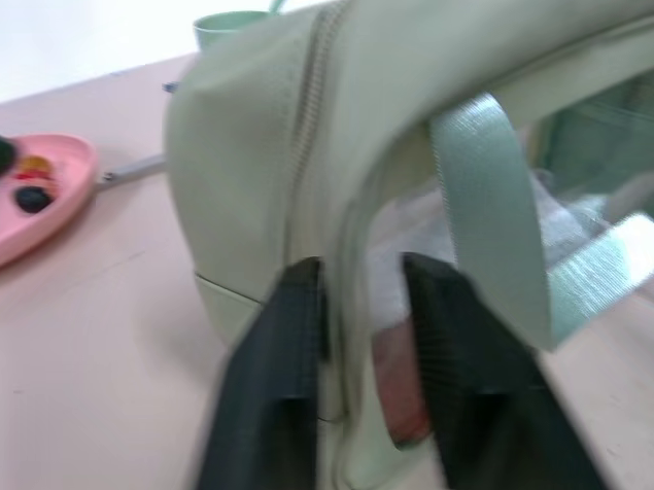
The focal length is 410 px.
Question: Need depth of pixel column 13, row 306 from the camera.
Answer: Estimated at 0.255m.

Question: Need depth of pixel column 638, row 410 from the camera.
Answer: Estimated at 0.194m.

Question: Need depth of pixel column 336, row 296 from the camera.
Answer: Estimated at 0.090m.

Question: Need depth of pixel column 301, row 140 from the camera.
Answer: Estimated at 0.110m.

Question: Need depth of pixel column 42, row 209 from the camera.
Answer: Estimated at 0.300m.

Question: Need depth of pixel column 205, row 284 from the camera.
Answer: Estimated at 0.168m.

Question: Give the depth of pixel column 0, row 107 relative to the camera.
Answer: I'd say 0.507m.

